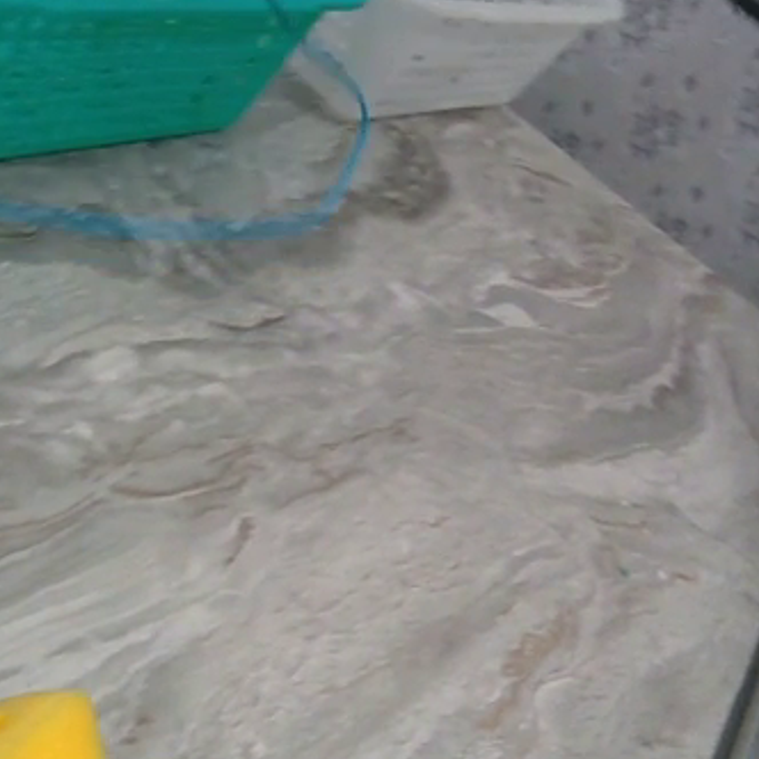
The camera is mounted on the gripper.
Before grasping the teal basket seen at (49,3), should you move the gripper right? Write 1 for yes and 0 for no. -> 0
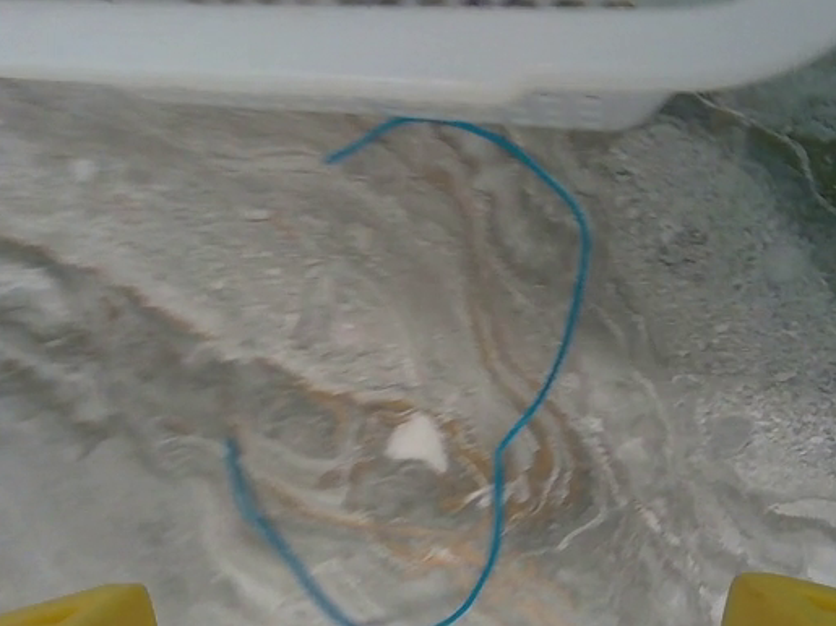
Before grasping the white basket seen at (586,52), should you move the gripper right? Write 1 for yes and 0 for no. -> 1
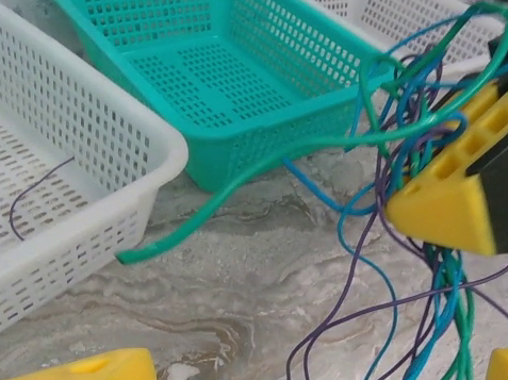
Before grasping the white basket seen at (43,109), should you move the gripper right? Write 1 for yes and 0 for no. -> 0
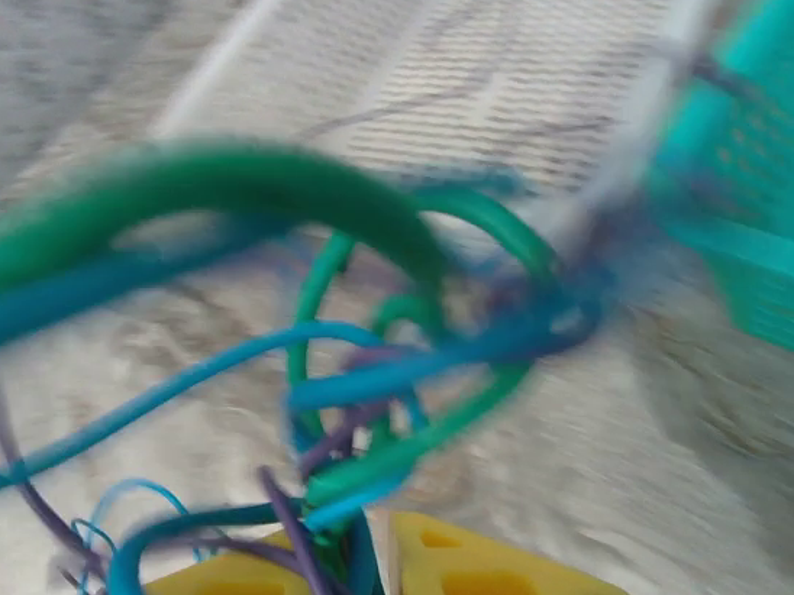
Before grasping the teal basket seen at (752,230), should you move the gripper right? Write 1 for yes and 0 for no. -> 1
